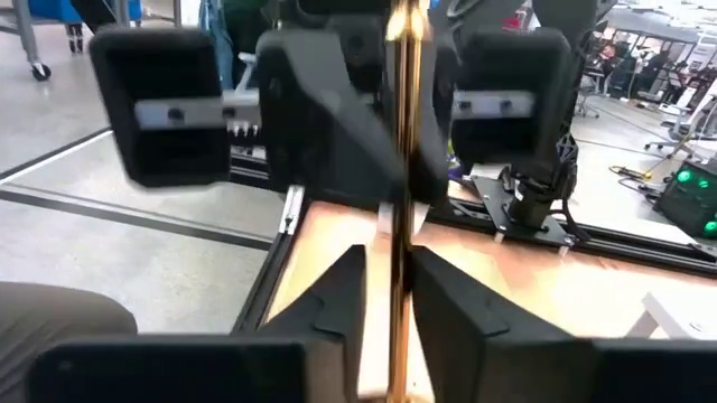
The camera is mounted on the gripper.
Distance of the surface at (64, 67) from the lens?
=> The surface at (64, 67) sits 11.2 feet from the camera.
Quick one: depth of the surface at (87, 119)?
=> In camera coordinates, the surface at (87, 119) has a depth of 8.4 feet.
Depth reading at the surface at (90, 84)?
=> The distance from the camera to the surface at (90, 84) comes out to 10.4 feet.
